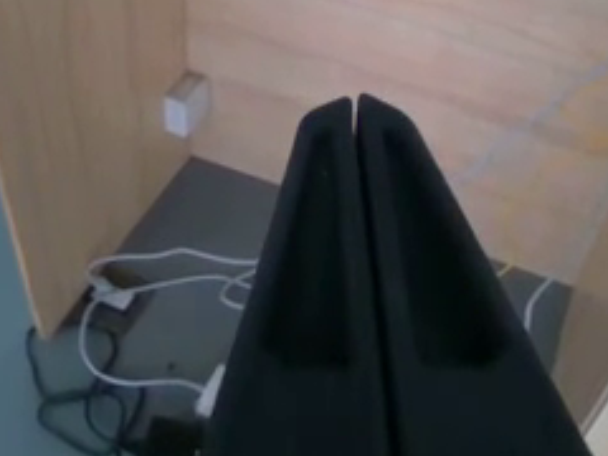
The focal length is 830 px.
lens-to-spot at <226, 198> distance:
1.53 m
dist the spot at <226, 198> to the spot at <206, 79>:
0.22 m
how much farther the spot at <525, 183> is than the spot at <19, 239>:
0.18 m
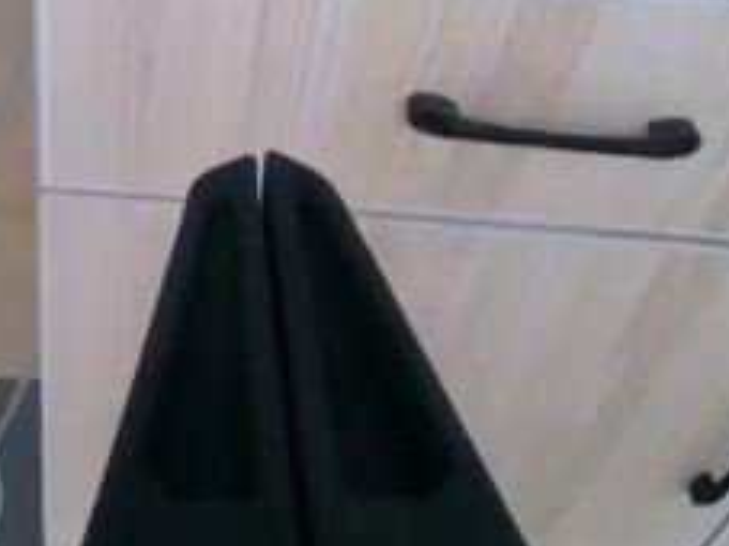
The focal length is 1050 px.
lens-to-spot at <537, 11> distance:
0.45 m
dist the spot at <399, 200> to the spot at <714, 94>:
0.14 m
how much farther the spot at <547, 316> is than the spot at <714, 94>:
0.10 m
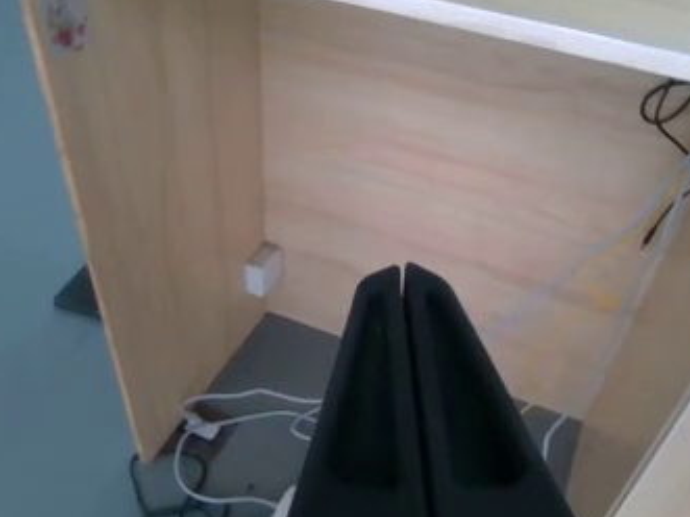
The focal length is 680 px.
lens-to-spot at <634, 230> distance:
1.12 m
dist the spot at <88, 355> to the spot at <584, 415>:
1.04 m
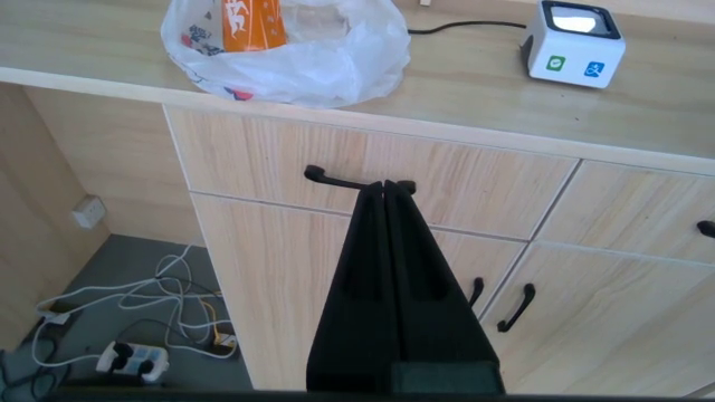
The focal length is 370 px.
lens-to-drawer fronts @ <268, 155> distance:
0.44 m
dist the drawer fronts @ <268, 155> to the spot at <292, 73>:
0.14 m
